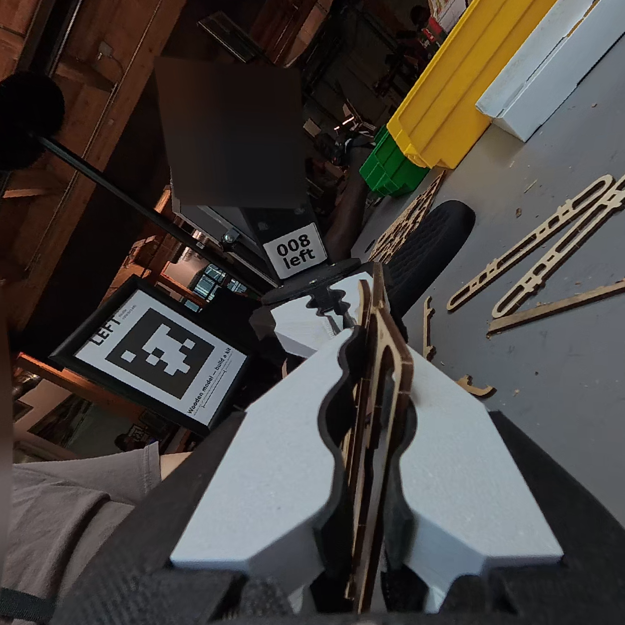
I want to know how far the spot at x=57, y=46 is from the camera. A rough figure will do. 144 inches
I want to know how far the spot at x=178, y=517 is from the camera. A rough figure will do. 3 inches
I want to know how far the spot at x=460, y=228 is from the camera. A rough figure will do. 14 inches
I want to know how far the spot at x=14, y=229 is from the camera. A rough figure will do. 209 inches
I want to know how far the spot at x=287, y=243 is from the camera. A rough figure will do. 12 inches
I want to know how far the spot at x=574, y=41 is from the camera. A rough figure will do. 13 inches
